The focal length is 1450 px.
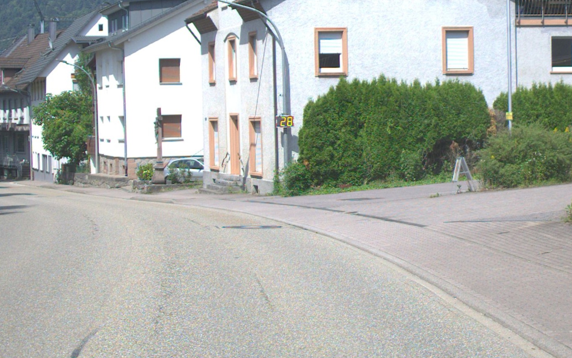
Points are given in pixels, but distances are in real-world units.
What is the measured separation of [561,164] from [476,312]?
23640 mm

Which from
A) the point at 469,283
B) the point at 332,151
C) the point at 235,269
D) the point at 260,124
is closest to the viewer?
the point at 469,283

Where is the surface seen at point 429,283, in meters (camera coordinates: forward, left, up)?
(16.98, -1.68, -1.22)

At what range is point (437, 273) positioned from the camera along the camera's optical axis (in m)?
17.7

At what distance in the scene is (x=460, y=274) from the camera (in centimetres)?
1764

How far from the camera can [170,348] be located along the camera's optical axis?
1141 centimetres

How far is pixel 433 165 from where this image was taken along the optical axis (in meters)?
49.1

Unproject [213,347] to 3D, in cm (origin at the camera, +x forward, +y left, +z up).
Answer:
(1141, 57, -131)

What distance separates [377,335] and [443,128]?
37.2 m

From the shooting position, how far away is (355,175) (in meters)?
48.6

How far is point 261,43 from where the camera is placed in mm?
55551

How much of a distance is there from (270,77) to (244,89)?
4717 mm

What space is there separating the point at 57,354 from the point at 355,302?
14.8 ft

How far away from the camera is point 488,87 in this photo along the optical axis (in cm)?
4999

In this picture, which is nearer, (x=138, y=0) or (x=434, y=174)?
(x=434, y=174)

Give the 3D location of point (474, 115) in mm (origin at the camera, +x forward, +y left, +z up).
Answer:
(49527, -6440, 2151)

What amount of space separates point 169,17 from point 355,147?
30069 mm

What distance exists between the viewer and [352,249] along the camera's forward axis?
75.4 feet

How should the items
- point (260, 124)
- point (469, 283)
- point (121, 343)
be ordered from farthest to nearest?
point (260, 124) > point (469, 283) > point (121, 343)

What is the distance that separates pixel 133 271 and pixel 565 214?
367 inches

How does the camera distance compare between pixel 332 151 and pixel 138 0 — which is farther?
pixel 138 0

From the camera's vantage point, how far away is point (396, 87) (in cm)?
4867

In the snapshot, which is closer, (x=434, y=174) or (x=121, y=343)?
(x=121, y=343)
